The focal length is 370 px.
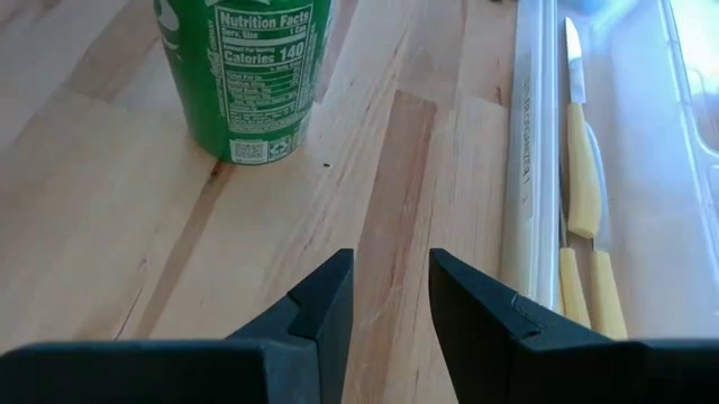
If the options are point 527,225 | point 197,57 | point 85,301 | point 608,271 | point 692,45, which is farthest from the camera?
point 692,45

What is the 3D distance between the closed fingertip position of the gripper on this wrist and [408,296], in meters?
0.092

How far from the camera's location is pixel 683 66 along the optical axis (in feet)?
0.806

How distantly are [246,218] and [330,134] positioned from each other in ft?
0.237

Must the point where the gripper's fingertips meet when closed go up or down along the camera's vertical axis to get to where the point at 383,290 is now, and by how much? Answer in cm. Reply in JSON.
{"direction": "down", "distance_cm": 2.8}

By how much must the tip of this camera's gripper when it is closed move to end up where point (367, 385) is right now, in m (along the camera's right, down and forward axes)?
(-0.006, 0.068, 0.063)

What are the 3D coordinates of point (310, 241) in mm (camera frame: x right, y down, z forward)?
(-25, 21, 192)

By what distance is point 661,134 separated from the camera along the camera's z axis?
245 mm

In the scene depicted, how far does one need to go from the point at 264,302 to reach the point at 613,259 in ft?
0.712

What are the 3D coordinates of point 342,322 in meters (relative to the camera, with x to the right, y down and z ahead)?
(-0.004, 0.026, 0.078)

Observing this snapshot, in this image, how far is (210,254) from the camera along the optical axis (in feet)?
0.581

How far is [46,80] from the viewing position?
19.0 cm

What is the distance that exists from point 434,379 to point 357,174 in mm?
117

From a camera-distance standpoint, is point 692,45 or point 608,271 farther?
point 692,45

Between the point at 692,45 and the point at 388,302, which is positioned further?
the point at 692,45

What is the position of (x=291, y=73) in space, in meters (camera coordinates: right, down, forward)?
(-0.025, -0.049, 0.137)

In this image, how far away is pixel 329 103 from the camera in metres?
0.230

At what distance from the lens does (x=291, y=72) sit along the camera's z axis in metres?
0.137

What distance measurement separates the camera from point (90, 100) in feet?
0.628

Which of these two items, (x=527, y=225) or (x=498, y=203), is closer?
(x=527, y=225)

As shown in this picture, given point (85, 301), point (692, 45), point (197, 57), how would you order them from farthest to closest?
point (692, 45), point (85, 301), point (197, 57)

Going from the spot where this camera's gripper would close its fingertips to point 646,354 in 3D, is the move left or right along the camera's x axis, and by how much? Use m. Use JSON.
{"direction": "right", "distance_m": 0.018}

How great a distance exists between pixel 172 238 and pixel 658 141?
1.011ft

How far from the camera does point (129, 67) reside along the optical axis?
8.06 inches

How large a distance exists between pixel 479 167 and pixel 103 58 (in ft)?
0.766

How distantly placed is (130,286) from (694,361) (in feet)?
0.615

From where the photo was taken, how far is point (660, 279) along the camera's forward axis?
0.216 metres
